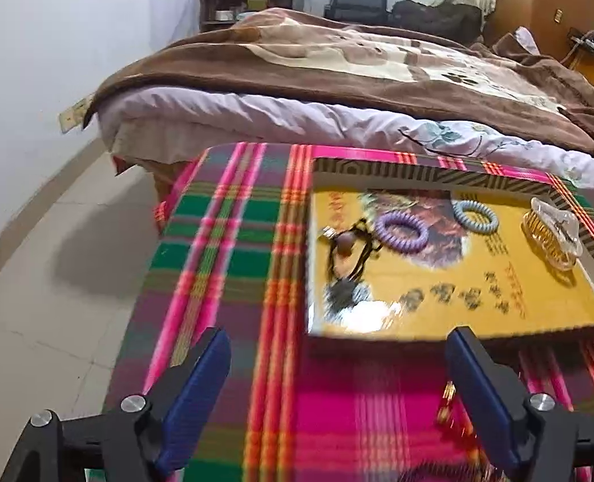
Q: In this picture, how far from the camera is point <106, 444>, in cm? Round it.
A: About 6 centimeters
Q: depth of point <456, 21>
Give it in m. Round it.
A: About 1.98 meters
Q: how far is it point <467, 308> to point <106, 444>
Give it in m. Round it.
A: About 0.28 meters
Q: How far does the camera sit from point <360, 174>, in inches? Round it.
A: About 15 inches
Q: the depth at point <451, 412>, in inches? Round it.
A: About 8 inches
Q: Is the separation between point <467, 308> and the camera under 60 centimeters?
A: Yes
